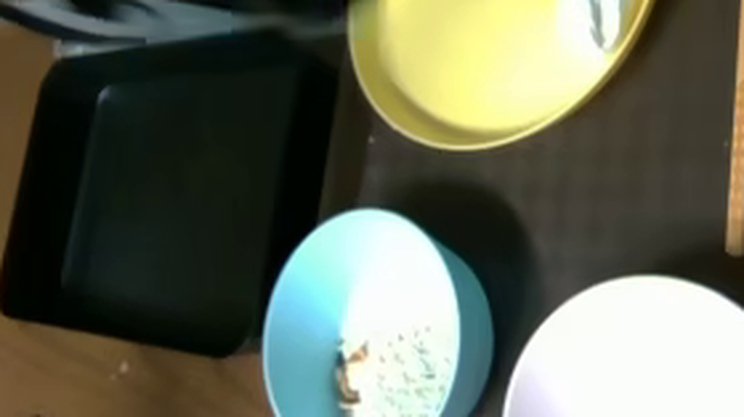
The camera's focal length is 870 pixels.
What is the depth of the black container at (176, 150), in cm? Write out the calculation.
True span ≈ 19.8 cm
Edges: (140, 342), (198, 40)
Span in the image = √((198 - 140)² + (342 - 40)²) = 308 px
Depth = focal length · true span / span in the image = 870 · 19.8 / 308 = 55.9 cm
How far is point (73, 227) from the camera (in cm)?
62.2
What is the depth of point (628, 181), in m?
0.382
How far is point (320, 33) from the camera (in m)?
0.506
